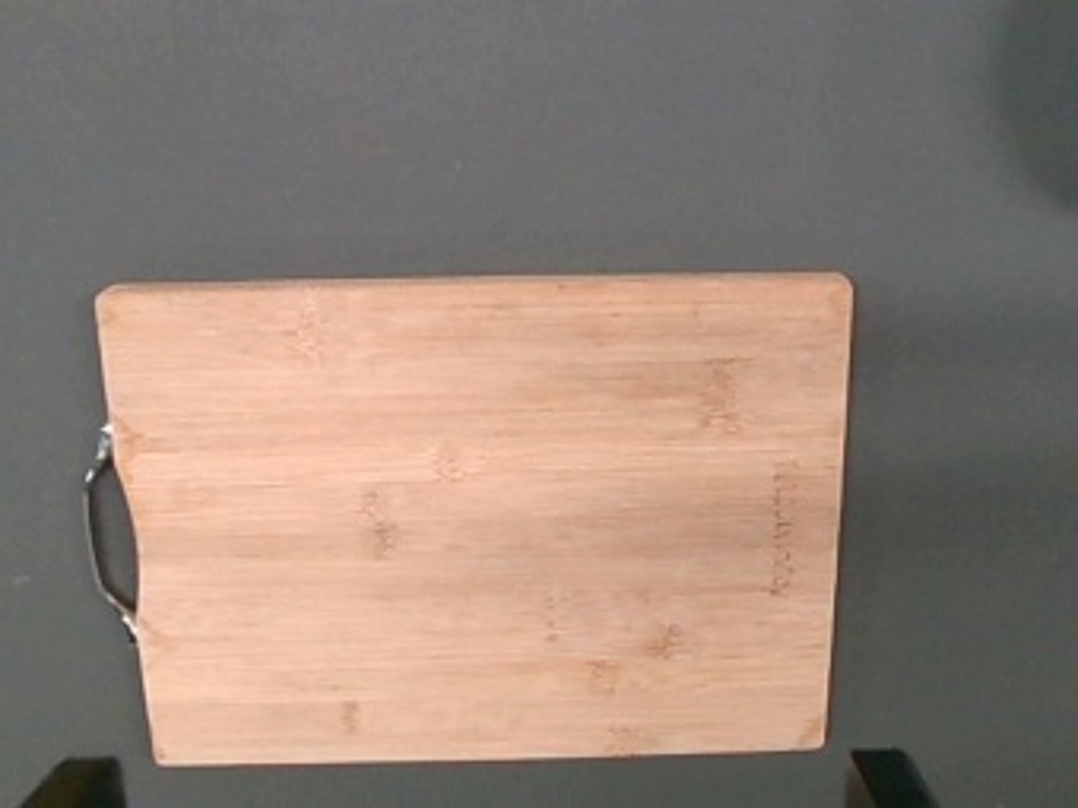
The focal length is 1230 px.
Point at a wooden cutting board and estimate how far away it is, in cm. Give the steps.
Position in the image: (464, 521)
Opposite edges: (136, 526), (839, 511)
Size in the image = √((839 - 136)² + (526 - 511)²) = 703 px
True size ≈ 32.4 cm
Distance = focal length × true size / size in the image = 1230 × 32.4 / 703 = 56.7 cm
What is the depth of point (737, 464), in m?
0.562
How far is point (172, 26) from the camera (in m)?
0.512
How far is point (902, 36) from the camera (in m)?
0.523
